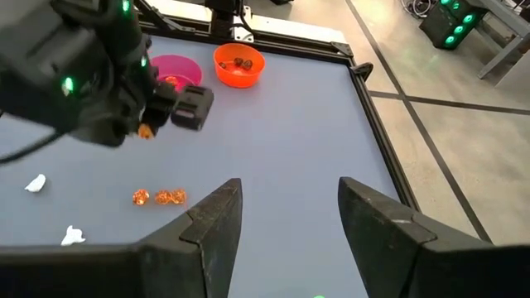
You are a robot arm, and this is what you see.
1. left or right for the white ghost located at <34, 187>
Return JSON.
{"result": "left"}
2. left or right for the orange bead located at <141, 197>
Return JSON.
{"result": "left"}
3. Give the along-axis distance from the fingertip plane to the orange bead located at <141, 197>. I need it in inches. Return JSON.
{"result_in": 10.1}
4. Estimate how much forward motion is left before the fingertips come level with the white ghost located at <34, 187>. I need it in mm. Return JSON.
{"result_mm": 240}
